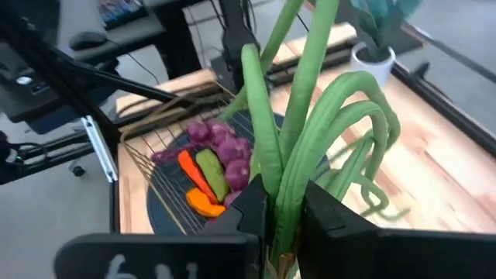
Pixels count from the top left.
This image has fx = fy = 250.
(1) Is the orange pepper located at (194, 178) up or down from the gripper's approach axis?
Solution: Shift down.
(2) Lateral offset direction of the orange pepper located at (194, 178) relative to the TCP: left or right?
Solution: Confirmed: left.
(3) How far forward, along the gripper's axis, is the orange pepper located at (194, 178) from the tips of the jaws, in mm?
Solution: 349 mm.
